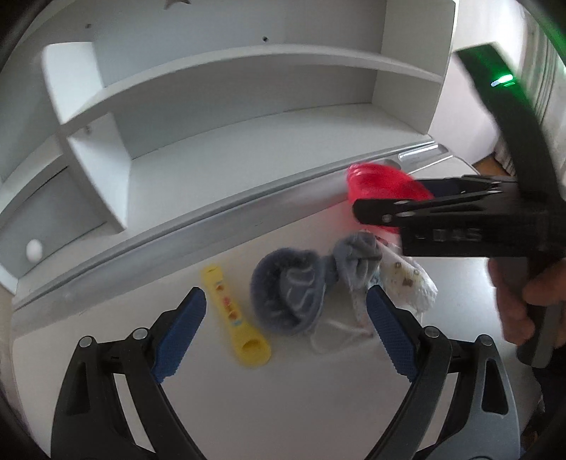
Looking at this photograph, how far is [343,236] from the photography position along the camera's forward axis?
0.180 meters

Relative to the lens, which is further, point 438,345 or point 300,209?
point 300,209

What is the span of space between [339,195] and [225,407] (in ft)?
0.674

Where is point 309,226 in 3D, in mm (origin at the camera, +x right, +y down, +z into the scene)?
(21, -3, 186)

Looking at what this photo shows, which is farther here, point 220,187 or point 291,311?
point 220,187

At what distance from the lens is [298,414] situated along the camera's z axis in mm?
98

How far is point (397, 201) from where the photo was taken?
0.394 feet

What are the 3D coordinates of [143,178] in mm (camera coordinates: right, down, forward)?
(-176, -64, 227)

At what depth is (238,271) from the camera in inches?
6.27

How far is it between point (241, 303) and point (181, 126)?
0.265m

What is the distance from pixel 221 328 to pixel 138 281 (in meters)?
0.084

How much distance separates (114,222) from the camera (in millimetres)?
166

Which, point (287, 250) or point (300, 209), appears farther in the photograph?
point (300, 209)

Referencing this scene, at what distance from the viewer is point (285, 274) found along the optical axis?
4.74 inches

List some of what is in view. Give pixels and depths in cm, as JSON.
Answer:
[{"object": "printed white cloth", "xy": [407, 283], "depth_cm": 12.7}, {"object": "white desk", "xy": [283, 400], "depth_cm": 10.4}, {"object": "yellow tube", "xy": [235, 320], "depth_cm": 12.6}, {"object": "rolled grey sock", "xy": [288, 290], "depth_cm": 11.7}, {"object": "red lid", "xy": [382, 188], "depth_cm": 19.5}]

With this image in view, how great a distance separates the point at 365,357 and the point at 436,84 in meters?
0.413

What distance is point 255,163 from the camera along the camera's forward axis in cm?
24.0

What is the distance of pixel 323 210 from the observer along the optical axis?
0.653ft
